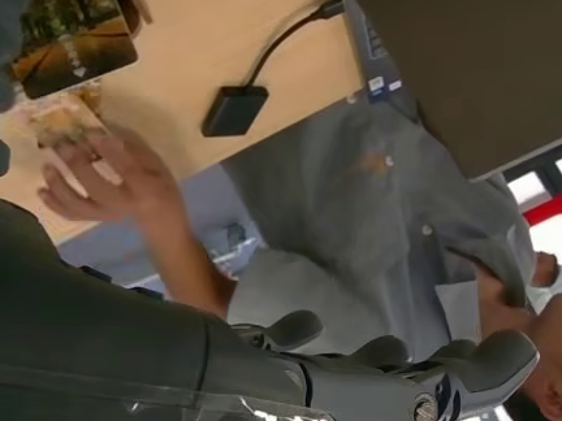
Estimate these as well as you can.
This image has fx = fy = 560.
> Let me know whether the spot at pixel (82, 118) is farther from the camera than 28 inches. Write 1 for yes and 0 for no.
0
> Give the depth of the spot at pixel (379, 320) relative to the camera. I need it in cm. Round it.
71 centimetres.
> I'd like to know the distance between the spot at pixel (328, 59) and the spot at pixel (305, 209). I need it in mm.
246 millimetres.
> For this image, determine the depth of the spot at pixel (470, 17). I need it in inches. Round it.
15 inches.
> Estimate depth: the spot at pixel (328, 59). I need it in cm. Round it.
60 centimetres.
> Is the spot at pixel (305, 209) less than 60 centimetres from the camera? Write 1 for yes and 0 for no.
0
